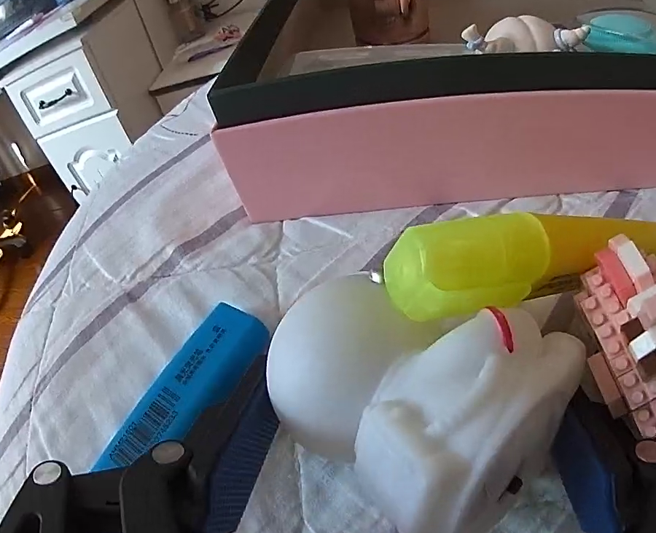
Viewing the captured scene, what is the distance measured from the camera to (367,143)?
147mm

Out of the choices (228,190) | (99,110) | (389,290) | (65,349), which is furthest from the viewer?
(99,110)

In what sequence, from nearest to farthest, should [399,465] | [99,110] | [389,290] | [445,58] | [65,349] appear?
[399,465]
[389,290]
[445,58]
[65,349]
[99,110]

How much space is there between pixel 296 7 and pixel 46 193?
78.81 inches

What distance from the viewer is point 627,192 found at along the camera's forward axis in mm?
147

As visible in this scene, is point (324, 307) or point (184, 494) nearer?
point (184, 494)

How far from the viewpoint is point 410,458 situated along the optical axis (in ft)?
0.229

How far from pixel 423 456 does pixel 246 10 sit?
4.603 ft

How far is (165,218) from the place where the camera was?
0.192 metres

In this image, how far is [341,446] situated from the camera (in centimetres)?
9.2

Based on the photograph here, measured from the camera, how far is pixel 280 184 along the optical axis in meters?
0.165

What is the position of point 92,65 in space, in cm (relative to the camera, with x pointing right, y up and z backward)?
(-53.4, 42.1, -81.3)

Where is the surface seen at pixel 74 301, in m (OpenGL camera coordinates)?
(-0.111, -0.016, -0.173)

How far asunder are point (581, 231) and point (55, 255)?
0.761ft

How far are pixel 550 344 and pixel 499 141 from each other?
0.086 metres

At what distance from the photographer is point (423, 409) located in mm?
75

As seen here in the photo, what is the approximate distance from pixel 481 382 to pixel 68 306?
0.173 metres

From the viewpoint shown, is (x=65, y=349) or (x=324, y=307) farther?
(x=65, y=349)

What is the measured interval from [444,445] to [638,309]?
0.153 feet

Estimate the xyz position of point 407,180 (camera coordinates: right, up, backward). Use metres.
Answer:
(0.028, 0.031, -0.158)

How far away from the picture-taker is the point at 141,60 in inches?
38.94

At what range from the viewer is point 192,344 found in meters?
0.135

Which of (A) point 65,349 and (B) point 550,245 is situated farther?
(A) point 65,349
